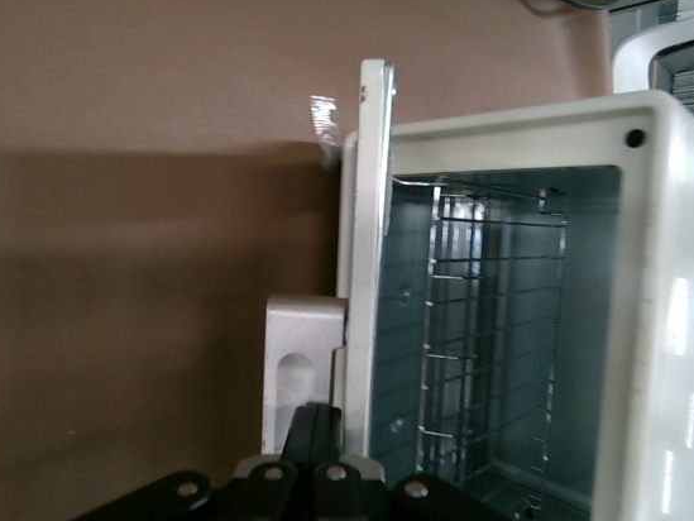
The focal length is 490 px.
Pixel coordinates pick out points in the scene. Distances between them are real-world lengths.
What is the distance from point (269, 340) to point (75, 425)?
0.14 m

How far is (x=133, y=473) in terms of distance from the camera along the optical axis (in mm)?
258

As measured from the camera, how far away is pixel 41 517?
22.9 cm

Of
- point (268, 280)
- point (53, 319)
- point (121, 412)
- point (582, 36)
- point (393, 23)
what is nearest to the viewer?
point (53, 319)

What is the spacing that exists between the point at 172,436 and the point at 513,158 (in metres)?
0.23

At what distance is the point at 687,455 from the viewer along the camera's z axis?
0.24 m

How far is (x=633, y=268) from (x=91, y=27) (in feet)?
0.86

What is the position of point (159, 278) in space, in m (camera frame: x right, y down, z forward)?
(-0.100, 0.010, 0.262)

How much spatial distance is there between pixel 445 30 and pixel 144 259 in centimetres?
33.2

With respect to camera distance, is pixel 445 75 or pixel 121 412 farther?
pixel 445 75

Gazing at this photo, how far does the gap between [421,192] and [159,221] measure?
0.17 metres

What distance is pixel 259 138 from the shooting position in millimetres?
301

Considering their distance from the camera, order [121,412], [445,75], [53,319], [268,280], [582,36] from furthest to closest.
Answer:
[582,36], [445,75], [268,280], [121,412], [53,319]

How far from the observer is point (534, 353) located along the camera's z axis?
1.393 ft

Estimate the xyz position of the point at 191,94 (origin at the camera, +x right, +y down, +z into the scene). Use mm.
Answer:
(-86, -92, 268)

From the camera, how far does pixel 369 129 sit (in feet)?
0.48

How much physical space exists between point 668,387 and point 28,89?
30.5 centimetres

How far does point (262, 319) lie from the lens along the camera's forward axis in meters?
0.31

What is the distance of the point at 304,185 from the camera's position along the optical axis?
0.33 metres

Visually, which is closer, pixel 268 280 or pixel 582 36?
pixel 268 280

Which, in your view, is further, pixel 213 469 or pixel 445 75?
pixel 445 75

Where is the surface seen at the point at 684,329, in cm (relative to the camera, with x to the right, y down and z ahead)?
(15.2, 3.1, 21.6)

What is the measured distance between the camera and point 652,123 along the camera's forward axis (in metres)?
0.18
